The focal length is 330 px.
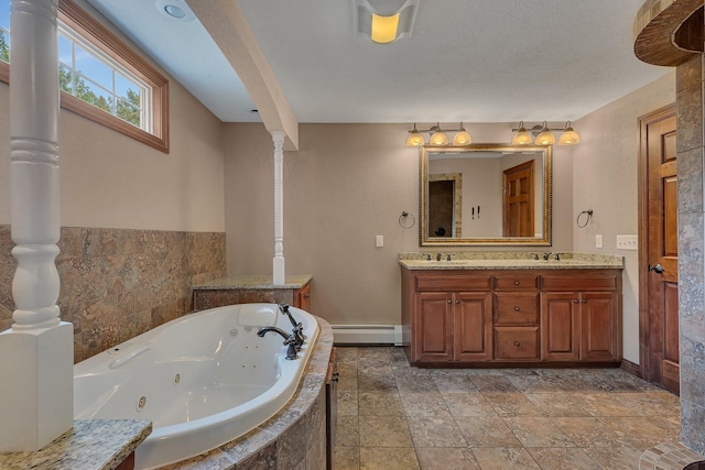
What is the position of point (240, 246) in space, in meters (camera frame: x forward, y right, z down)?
(3.42, -1.17, 0.12)

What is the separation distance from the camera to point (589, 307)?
2801 millimetres

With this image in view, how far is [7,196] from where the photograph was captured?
1258 mm

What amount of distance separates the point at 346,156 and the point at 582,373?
288cm

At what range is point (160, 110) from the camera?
7.53 feet

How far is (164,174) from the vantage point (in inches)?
92.2

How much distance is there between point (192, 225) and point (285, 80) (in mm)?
1394

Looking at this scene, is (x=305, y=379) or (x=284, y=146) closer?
(x=305, y=379)

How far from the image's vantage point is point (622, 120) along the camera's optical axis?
2.76m

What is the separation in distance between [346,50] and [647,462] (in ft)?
8.85

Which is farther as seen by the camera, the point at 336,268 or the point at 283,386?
the point at 336,268

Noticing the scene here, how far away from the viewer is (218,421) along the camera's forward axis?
3.09 feet

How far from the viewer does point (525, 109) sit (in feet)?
10.0

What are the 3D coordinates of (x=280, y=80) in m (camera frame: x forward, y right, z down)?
(2.46, -0.54, -1.16)

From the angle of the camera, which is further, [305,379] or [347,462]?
[347,462]

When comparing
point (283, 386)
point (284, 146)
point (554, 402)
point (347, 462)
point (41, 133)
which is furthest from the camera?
point (284, 146)

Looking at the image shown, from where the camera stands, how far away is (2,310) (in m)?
1.23

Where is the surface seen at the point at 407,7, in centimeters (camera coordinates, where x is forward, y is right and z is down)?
(161, 27, -113)

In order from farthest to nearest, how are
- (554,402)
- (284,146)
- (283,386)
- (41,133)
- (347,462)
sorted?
1. (284,146)
2. (554,402)
3. (347,462)
4. (283,386)
5. (41,133)

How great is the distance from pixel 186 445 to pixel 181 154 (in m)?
2.26

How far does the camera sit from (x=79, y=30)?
5.45 ft

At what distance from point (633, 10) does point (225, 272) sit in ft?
11.9

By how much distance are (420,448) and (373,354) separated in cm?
137
